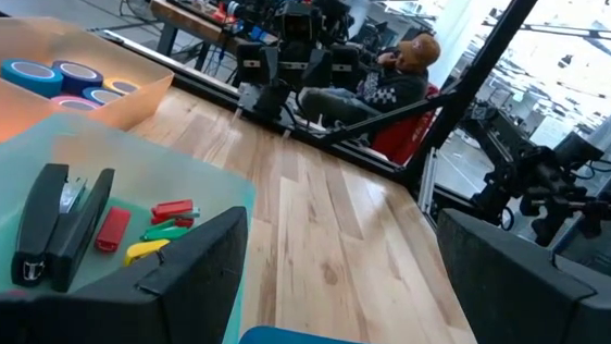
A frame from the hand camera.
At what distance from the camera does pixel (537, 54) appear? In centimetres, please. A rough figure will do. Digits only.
370
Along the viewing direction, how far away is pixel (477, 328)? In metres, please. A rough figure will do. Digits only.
0.09
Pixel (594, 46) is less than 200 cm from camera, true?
No.
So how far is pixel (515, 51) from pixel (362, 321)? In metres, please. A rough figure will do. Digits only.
4.44
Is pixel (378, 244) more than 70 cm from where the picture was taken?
No.
